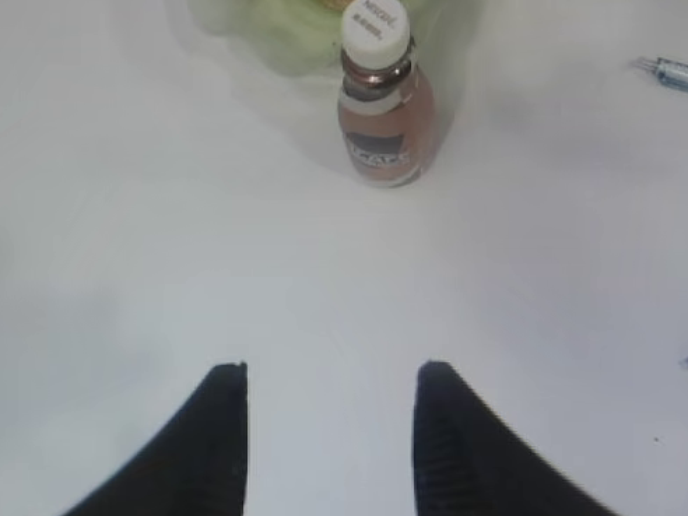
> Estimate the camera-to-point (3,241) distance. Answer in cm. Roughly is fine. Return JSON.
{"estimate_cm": 49}
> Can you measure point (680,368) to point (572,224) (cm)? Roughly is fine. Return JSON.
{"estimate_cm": 10}
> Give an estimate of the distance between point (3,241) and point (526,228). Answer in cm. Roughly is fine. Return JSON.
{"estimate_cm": 37}
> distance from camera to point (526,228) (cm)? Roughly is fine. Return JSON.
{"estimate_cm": 45}
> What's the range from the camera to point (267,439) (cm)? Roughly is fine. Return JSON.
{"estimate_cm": 44}
